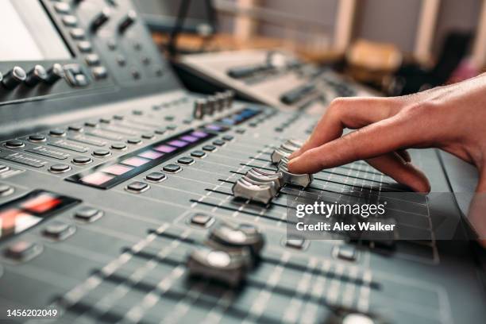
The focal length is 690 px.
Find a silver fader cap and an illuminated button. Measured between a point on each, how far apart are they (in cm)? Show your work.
Silver fader cap: at (217, 265), depth ≈ 25.1 cm
Illuminated button: at (23, 251), depth ≈ 25.4 cm
Gap in the image plane ≈ 7.2 cm
Depth gap = 25.4 − 25.1 = 0.3 cm
Total distance = √(gap in the image plane² + depth gap²) = √(7.2² + 0.3²) = 7.2 cm
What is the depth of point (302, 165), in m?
0.324
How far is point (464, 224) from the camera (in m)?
0.307
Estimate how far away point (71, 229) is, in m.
0.268
